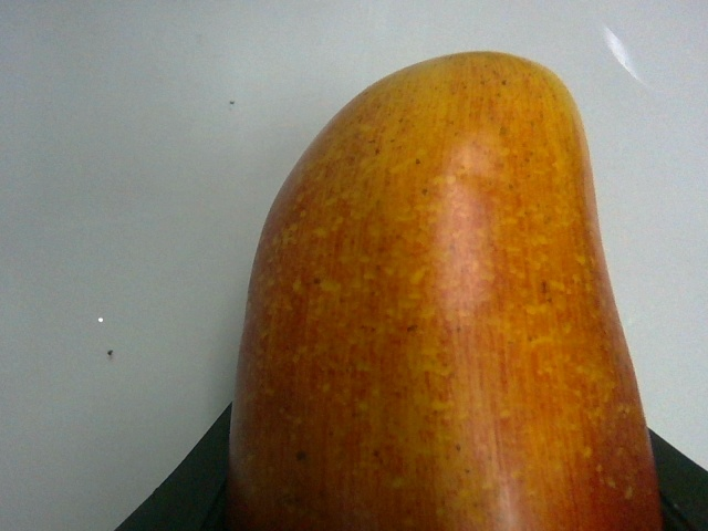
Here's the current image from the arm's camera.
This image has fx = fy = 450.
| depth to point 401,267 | 0.055 m |
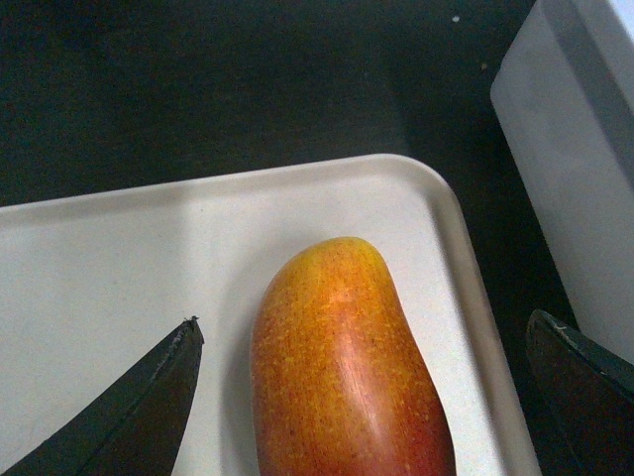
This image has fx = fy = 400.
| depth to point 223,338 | 0.173 m |
